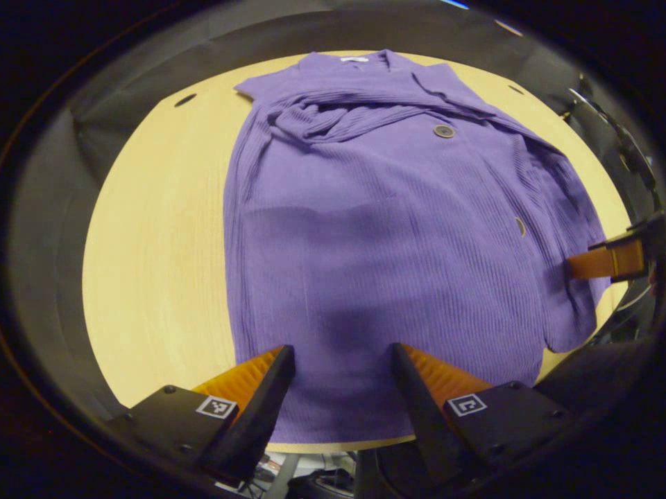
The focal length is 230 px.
How far is the purple ribbed garment at [383, 235] located from the pale wooden table at [155, 242]? Measure in m. Leave out the unit. Answer: 0.242
How far is point [316, 293] away from point [519, 168]? Measure in m. Leave out the unit. Answer: 0.260
Tell me the distance between the camera and point [173, 292]. Measure in m. Leave out the unit. Answer: 0.172
Give the 3D distance separating point [173, 292] and point [304, 412]. Measure in m. Leave out the unit. Answer: 0.171
